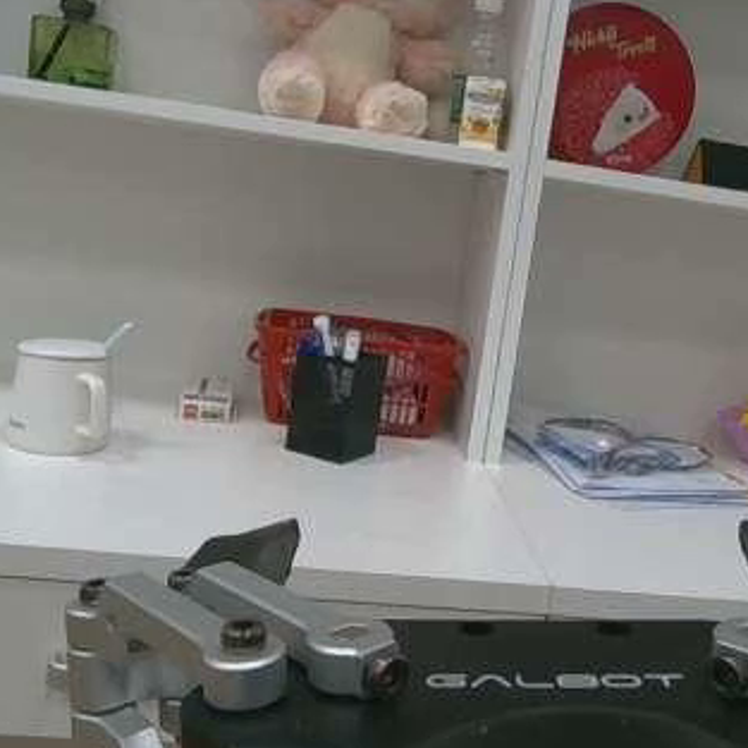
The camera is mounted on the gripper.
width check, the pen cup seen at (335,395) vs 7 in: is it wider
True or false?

false

